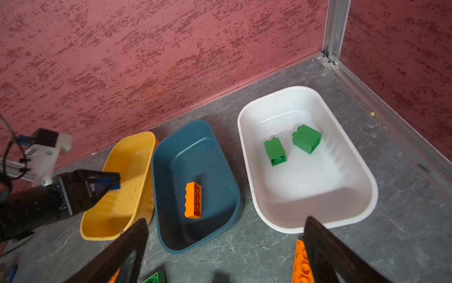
If the photo were rotated 90 degrees counterclockwise, would the orange brick at (x=193, y=213) appear above or below the square green brick at (x=306, y=137)?
Below
If the picture were mirrored horizontally, on which side of the orange brick at (x=193, y=213) would the square green brick at (x=306, y=137) show up, left or right?
Left
